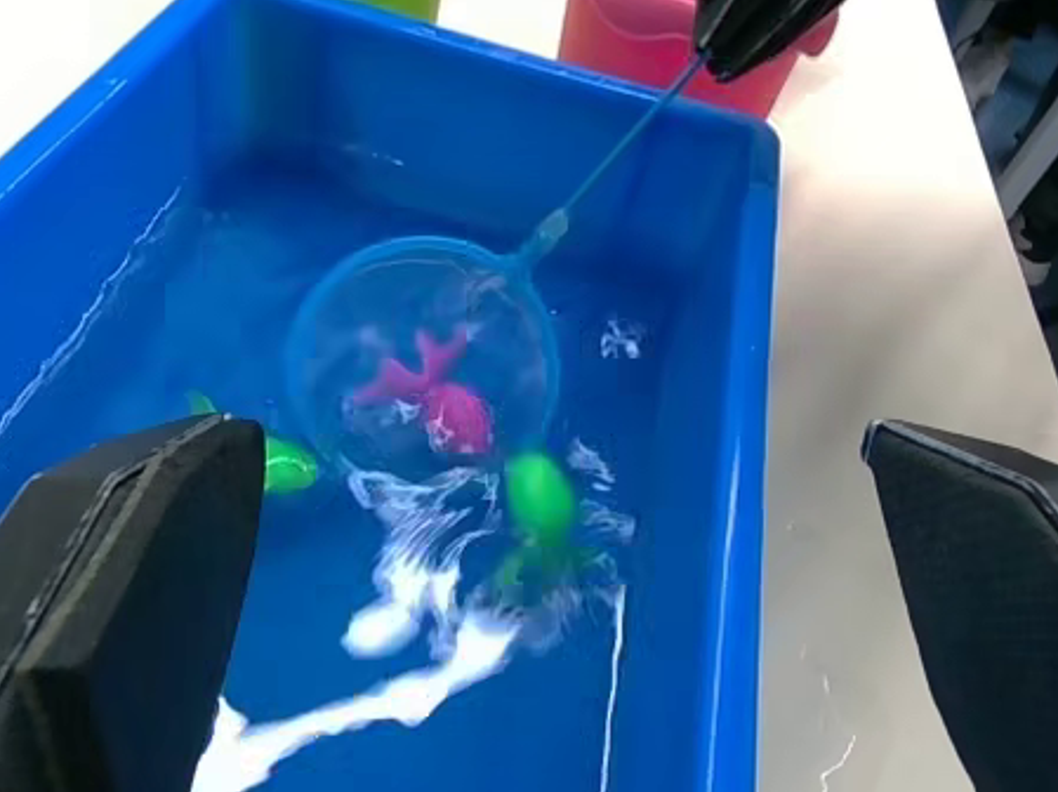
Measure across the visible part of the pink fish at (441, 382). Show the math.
Actual size: about 2.5 cm
Opposite edges: (422, 418), (468, 336)
Apparent size = sqrt((468 - 422)^2 + (418 - 336)^2) = 94 px
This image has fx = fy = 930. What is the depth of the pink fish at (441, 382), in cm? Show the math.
Distance = focal length * actual size / apparent size = 930 * 2.5 / 94 = 24.7 cm
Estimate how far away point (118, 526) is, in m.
0.07
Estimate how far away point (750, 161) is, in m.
0.24
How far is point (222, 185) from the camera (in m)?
0.28
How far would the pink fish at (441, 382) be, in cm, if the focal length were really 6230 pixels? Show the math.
Distance = focal length * actual size / apparent size = 6230 * 2.5 / 94 = 165.7 cm
